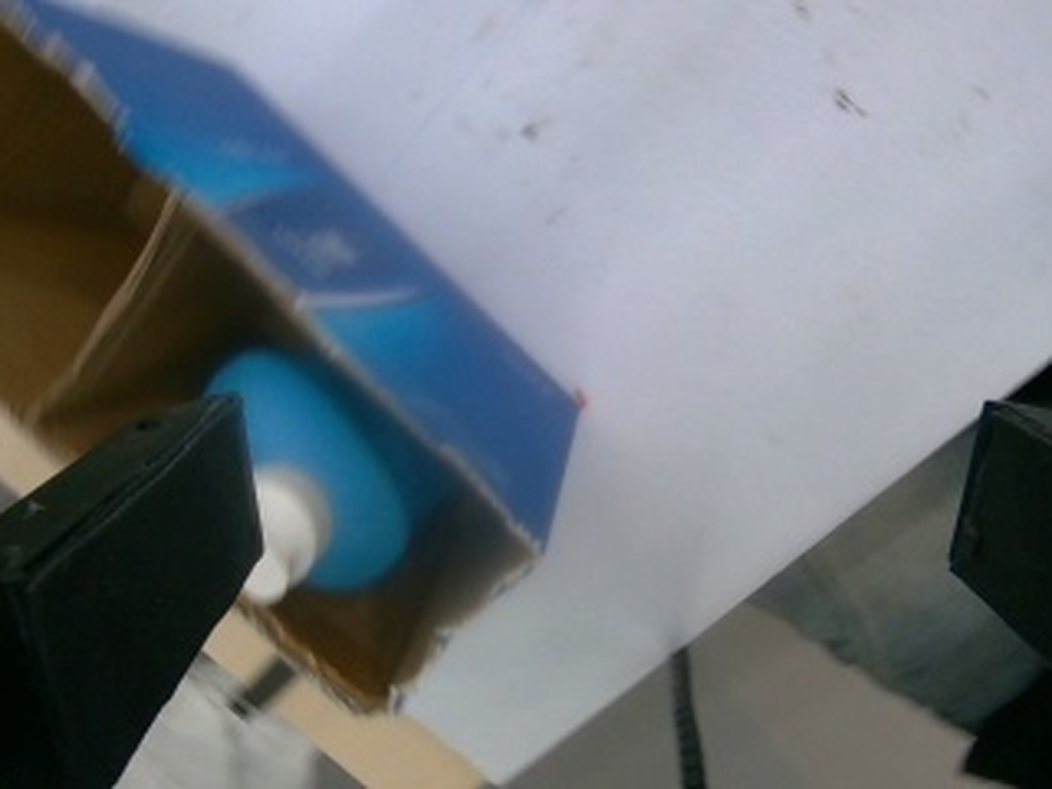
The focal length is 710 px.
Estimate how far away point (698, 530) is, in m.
0.388
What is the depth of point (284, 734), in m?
1.249
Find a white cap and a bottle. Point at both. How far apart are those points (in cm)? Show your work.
White cap: at (294, 507), depth ≈ 19.3 cm
Bottle: at (350, 484), depth ≈ 21.2 cm
Difference across the image ≈ 1.1 cm
Depth difference = 21.2 - 19.3 = 1.9 cm
Total distance = sqrt(difference across the image^2 + depth difference^2) = sqrt(1.1^2 + 1.9^2) = 2.2 cm
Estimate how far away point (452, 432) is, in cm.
22.6
